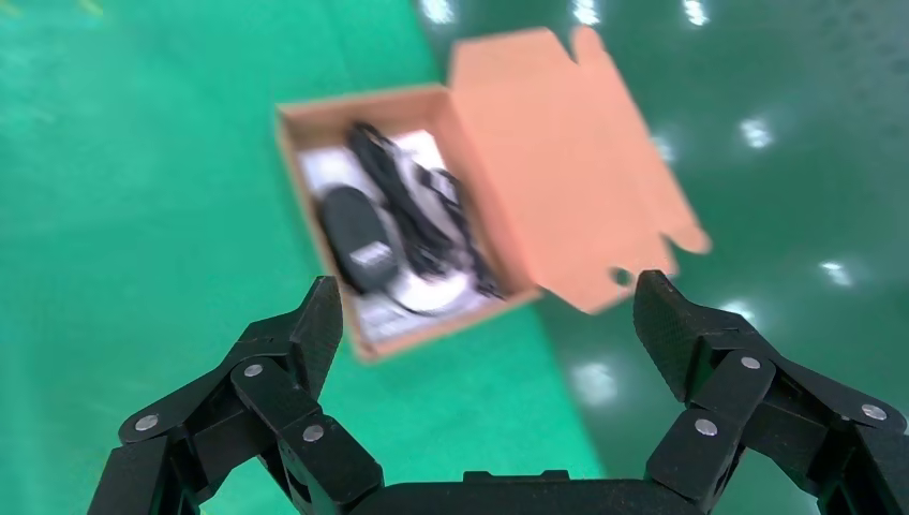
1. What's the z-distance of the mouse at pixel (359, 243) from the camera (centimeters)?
44.0
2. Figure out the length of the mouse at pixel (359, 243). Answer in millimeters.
107
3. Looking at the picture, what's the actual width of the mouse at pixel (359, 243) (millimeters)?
56
